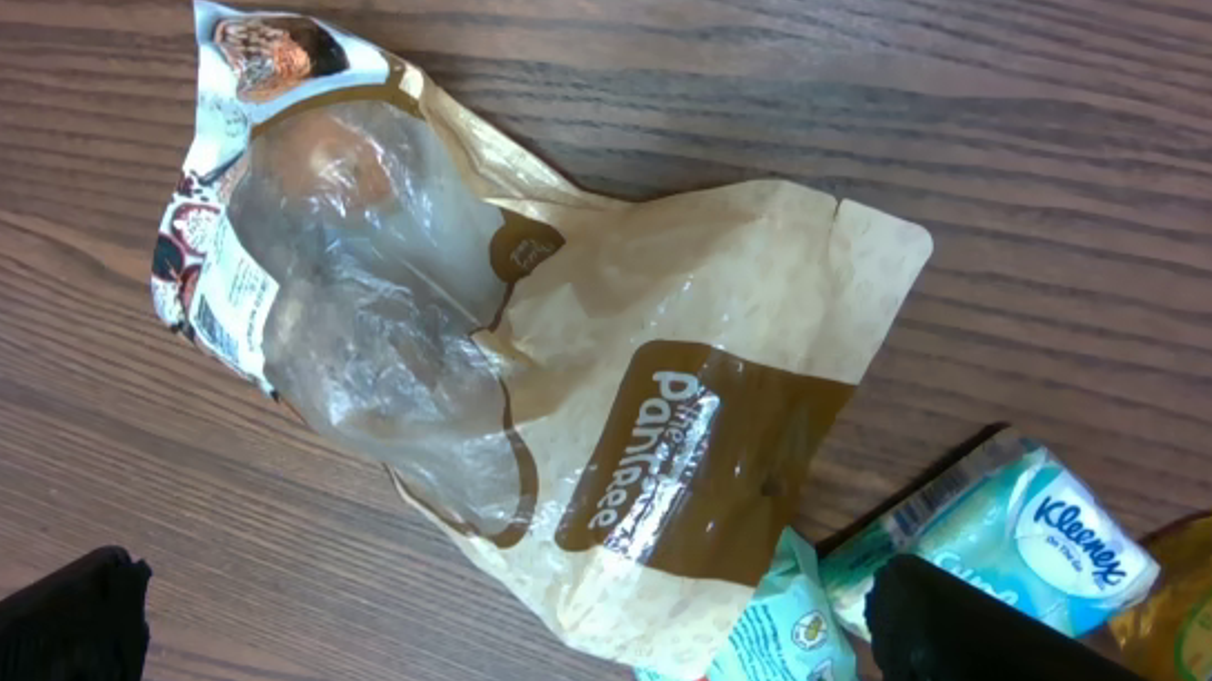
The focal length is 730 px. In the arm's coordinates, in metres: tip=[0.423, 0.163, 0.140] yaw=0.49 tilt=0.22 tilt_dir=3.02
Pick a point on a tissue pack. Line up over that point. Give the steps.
Tissue pack: pixel (1034, 539)
Going straight down, the gripper lands at: (593, 362)
Error right in the image ≈ 0.121 m
Error up in the image ≈ -0.053 m
Image right, in the arm's axes = (cos(yaw), sin(yaw)) = (cos(0.49), sin(0.49)) = (0.882, 0.471)
Image up, in the arm's axes = (-sin(yaw), cos(yaw)) = (-0.471, 0.882)
Move = error right × image right + error up × image up = 0.121 × (0.882, 0.471) + (-0.053) × (-0.471, 0.882) = (0.132, 0.010) m
New position = tip + move = (0.423, 0.163) + (0.132, 0.010) = (0.555, 0.173) m
Length of the move = √(0.132² + 0.010²) = 0.132 m
Lined up before moving (within 0.02 m)? 0.132 ≥ 0.02, so no
